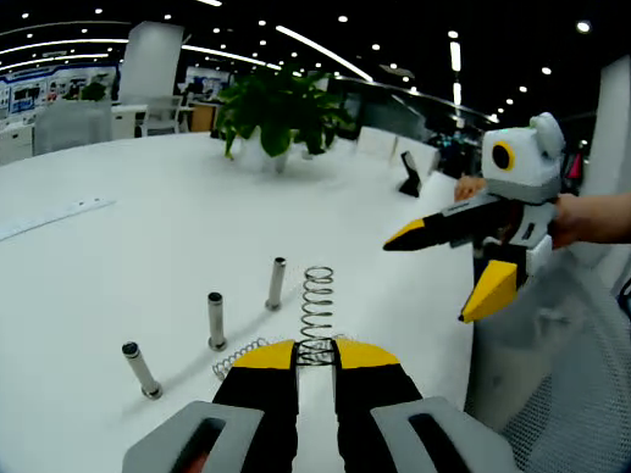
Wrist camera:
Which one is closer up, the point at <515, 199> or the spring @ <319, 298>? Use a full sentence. Comparing the point at <515, 199> with the spring @ <319, 298>, the nearer to the camera is the point at <515, 199>.
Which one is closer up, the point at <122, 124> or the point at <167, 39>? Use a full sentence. Comparing the point at <122, 124> with the point at <167, 39>, the nearer to the camera is the point at <122, 124>.
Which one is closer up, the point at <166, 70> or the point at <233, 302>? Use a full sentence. Comparing the point at <166, 70> with the point at <233, 302>, the nearer to the camera is the point at <233, 302>.
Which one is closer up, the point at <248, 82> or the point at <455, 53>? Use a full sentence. Comparing the point at <248, 82> with the point at <455, 53>, the nearer to the camera is the point at <248, 82>.
